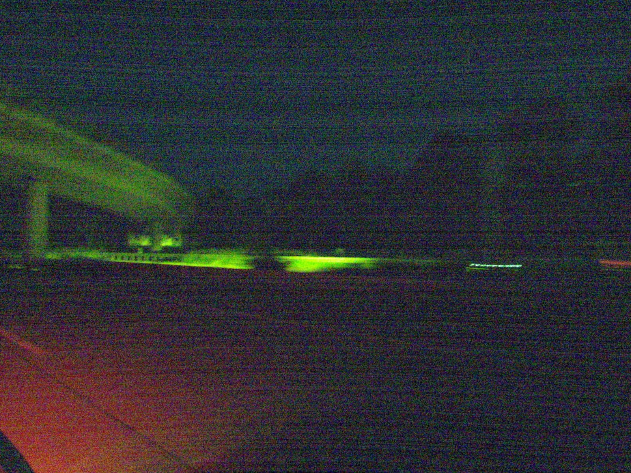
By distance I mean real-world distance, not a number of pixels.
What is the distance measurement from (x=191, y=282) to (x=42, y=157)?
1504cm

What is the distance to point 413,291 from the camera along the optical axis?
22.3 feet

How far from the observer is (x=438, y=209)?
5897 centimetres

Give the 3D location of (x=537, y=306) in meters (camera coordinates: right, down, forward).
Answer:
(3.13, 0.97, 5.69)

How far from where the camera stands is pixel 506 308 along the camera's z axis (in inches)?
232

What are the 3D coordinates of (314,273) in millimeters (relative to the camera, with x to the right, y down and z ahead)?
(-38, 791, 8657)

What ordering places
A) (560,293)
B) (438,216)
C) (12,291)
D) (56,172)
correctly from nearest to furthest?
1. (560,293)
2. (12,291)
3. (56,172)
4. (438,216)

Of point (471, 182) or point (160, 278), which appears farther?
point (471, 182)

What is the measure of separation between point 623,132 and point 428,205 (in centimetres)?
2454

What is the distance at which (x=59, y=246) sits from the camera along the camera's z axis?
60.9 meters

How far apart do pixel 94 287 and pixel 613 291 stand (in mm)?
13285

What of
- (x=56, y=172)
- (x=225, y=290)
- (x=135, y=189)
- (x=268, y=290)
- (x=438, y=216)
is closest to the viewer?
(x=268, y=290)

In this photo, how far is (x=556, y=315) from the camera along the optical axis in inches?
239

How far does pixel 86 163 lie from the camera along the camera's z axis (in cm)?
2309

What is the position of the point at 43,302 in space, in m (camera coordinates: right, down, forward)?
(-6.71, 1.59, 9.47)

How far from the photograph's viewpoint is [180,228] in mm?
66959

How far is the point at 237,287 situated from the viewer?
34.8ft

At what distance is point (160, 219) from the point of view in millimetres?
47629

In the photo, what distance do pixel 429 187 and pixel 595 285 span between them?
59.5 meters

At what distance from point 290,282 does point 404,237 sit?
52152 mm

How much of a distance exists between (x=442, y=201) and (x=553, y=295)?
191 feet

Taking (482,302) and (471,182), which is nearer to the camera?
(482,302)

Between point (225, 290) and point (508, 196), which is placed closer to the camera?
point (225, 290)
